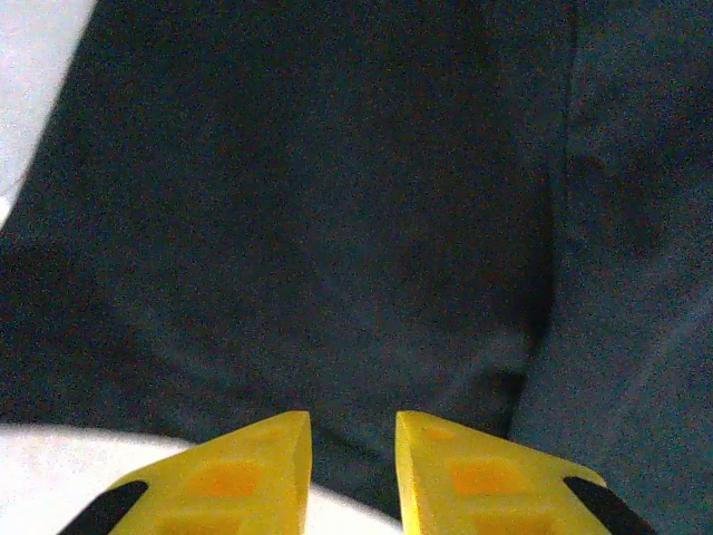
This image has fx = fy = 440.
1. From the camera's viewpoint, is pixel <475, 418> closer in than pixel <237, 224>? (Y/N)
N
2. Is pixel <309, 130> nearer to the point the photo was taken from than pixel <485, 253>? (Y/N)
Y
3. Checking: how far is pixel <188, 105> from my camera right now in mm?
Approx. 95 mm
